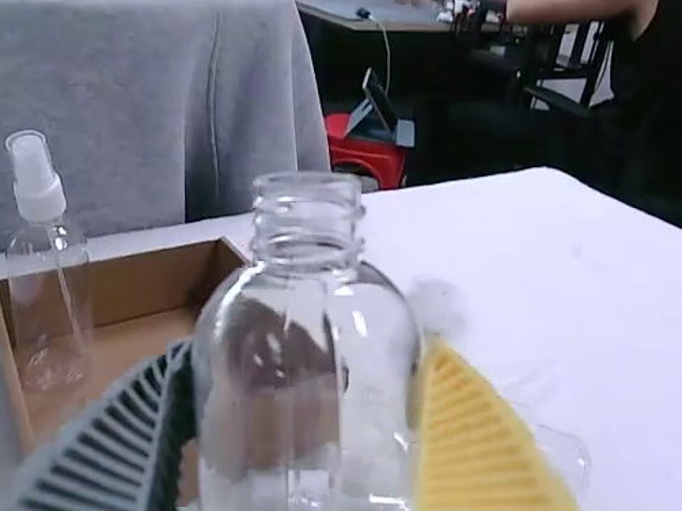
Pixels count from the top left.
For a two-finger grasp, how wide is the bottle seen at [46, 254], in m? I'd say 0.042 m.
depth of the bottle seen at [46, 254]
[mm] Close to 326 mm.
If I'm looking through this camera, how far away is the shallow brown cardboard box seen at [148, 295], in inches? Maybe 16.2 in.
